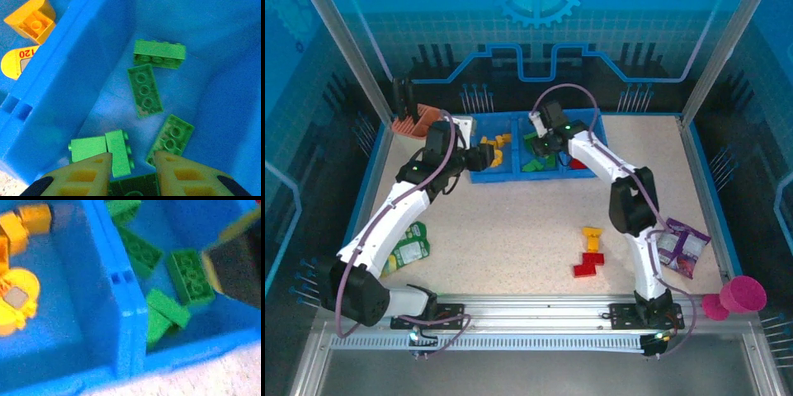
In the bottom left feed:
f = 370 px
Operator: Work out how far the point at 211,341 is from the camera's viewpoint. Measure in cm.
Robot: Roughly 35.5 cm from the viewpoint.
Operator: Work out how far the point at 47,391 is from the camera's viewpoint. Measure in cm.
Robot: Roughly 28.9 cm from the viewpoint.
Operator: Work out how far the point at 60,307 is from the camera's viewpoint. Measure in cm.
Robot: Roughly 38.2 cm from the viewpoint.
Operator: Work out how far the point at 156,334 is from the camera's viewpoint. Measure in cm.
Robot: Roughly 36.3 cm from the viewpoint.
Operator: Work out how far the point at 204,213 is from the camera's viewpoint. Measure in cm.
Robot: Roughly 41.1 cm from the viewpoint.
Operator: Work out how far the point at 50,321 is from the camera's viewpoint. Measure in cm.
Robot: Roughly 37.2 cm from the viewpoint.
